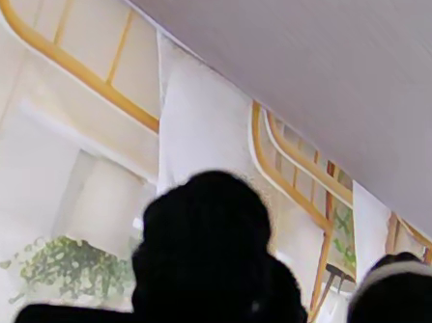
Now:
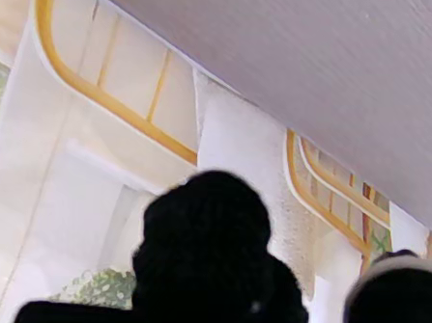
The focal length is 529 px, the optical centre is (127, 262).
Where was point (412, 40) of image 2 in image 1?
[375, 4]
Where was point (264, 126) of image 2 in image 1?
[229, 97]
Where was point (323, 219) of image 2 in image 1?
[286, 195]
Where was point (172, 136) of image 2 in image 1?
[133, 101]
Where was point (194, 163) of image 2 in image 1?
[156, 131]
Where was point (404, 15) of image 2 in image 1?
out of view
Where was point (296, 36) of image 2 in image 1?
out of view
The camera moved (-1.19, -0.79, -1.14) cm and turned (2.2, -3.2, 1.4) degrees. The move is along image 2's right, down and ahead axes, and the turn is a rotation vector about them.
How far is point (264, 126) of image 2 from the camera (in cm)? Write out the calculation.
Match in image 1: (229, 97)
Lens distortion: small
Without the rotation = (229, 97) rotated by (-2.2, 3.2, -1.4) degrees = (255, 114)
Shift in y = 114 − 126 = -12 px
Pixels from centre = 114 − 262 = -148 px
Depth = (focal length × move down − pixels from centre × move ahead) / shift = (529 × (-0.79) − (-148) × (-1.14)) / (-12) = (-417.91 − 168.72) / (-12) = -586.63 / (-12) = 48.9 cm
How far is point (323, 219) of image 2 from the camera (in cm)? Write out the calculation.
Match in image 1: (286, 195)
Lens distortion: small
Without the rotation = (286, 195) rotated by (-2.2, 3.2, -1.4) degrees = (317, 210)
Shift in y = 210 − 219 = -9 px, too small to triangulate
Depth ≈ 55.8 cm
